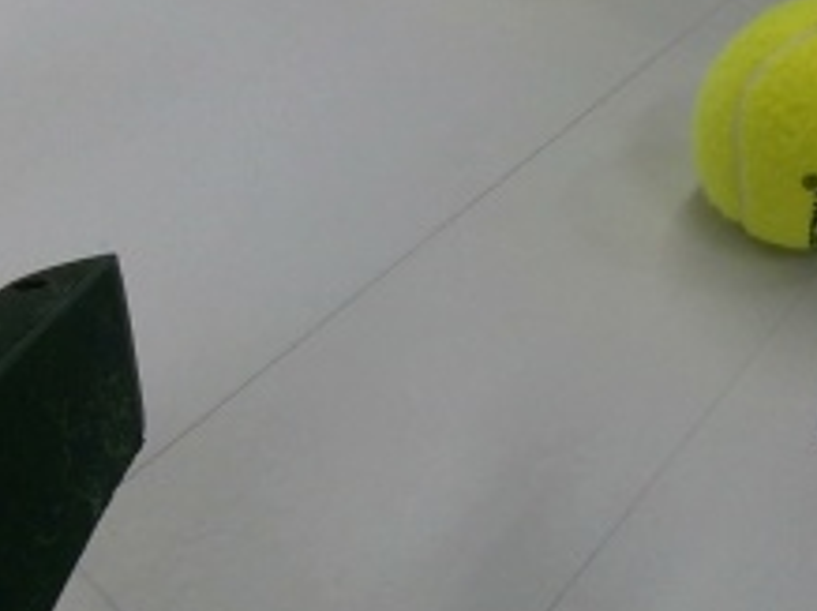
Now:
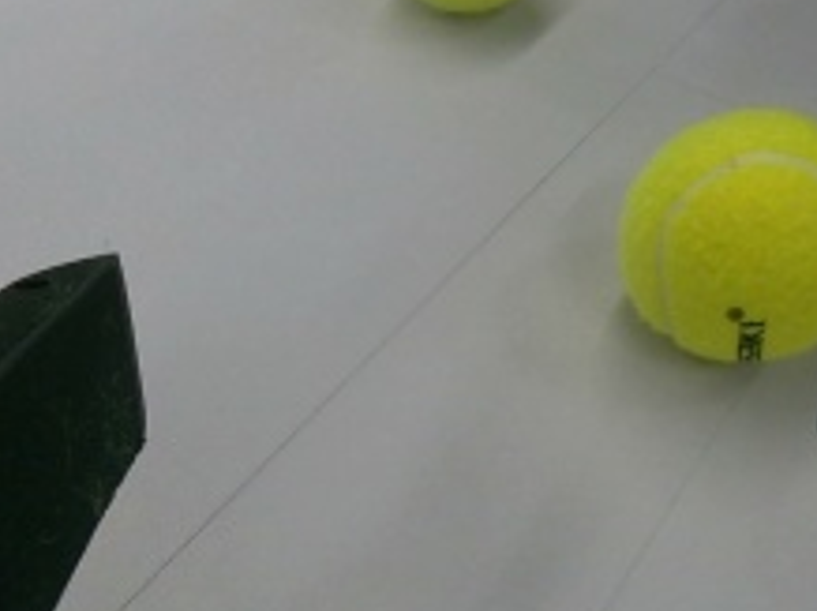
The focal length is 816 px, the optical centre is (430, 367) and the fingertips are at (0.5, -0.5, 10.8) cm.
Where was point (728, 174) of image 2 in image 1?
[813, 37]
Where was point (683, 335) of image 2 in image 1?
[754, 217]
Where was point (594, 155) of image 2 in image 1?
[667, 69]
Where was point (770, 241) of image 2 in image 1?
out of view
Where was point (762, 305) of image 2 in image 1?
out of view
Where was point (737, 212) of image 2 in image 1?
out of view
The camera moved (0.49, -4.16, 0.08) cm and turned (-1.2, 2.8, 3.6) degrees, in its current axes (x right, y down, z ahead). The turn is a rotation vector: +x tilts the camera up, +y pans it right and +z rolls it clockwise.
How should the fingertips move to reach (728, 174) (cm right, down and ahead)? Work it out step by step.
Match in image 1: (813, 37)
Lens distortion: small
With the camera's turn undone = (813, 37) rotated by (1.2, -2.8, -3.6) degrees = (747, 2)
Parallax in y = 2 - 174 = -172 px
Pixels from centre = 2 - 367 = -365 px
Depth = (focal length · move down - pixels from centre · move ahead) / parallax = (816 · (-4.16) - (-365) · 0.08) / (-172) = (-3394.56 - (-29.2)) / (-172) = -3365.36 / (-172) = 19.6 cm
Right of the camera = (x - centre x) · depth / focal length = (728 - 430) · 19.6 / 816 = 7.2 cm
Down from the camera = (y - centre y) · depth / focal length = (174 - 367) · 19.6 / 816 = -4.6 cm
Offset = (right, down, depth) - fingertips = (7.2, -4.6, 19.6) - (0.5, -0.5, 10.8) = (6.7, -4.1, 8.8) cm
Between the fingers? no
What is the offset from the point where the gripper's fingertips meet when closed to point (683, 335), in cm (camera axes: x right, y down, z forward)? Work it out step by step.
Match in image 1: (754, 217)
Lens distortion: small
With the camera's turn undone = (754, 217) rotated by (1.2, -2.8, -3.6) degrees = (700, 184)
Parallax in y = 184 - 335 = -151 px
Pixels from centre = 184 - 367 = -183 px
Depth = (focal length · move down - pixels from centre · move ahead) / parallax = (816 · (-4.16) - (-183) · 0.08) / (-151) = (-3394.56 - (-14.64)) / (-151) = -3379.92 / (-151) = 22.4 cm
Right of the camera = (x - centre x) · depth / focal length = (683 - 430) · 22.4 / 816 = 6.9 cm
Down from the camera = (y - centre y) · depth / focal length = (335 - 367) · 22.4 / 816 = -0.9 cm
Offset = (right, down, depth) - fingertips = (6.9, -0.9, 22.4) - (0.5, -0.5, 10.8) = (6.4, -0.4, 11.6) cm
Between the fingers? no
